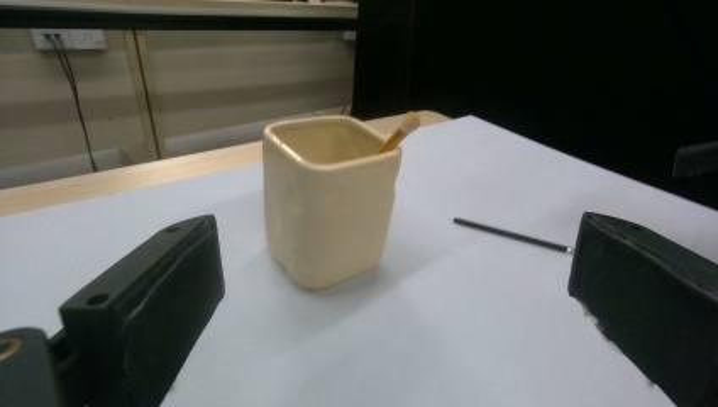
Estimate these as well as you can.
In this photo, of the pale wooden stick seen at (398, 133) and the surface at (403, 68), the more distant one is the surface at (403, 68).
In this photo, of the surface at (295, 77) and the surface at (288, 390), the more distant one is the surface at (295, 77).
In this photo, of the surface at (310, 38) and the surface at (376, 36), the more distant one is the surface at (310, 38).
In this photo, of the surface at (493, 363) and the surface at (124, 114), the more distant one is the surface at (124, 114).
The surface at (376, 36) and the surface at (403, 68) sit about 0.2 metres from each other.
